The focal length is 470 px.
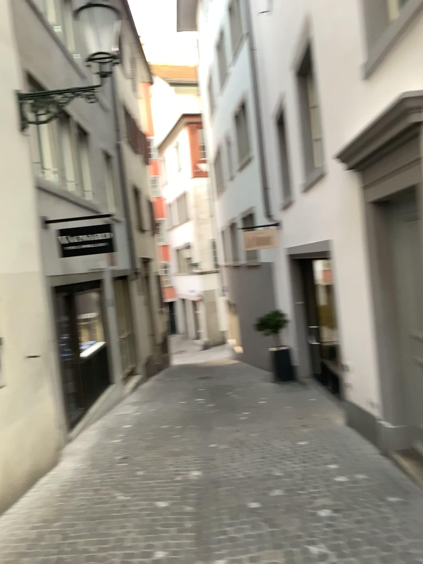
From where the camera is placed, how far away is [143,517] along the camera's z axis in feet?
12.0

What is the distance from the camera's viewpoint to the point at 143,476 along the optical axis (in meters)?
4.53

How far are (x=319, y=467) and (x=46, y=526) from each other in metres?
2.37

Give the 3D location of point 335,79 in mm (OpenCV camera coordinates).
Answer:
(1198, -1966, 4617)

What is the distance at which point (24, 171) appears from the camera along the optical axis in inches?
192

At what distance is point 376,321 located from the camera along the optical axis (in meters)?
4.39

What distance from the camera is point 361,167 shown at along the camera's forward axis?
171 inches

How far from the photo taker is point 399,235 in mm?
4160

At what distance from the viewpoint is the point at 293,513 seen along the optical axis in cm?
348

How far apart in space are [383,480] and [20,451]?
3.16 metres

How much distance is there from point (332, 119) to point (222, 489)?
3.69 meters

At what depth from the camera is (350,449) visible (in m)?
4.73

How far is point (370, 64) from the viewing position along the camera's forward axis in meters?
3.81

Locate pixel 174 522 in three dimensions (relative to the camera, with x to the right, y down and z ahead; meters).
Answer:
(-0.29, 1.82, 3.55)

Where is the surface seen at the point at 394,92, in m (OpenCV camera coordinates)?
(1.29, -1.33, 3.34)
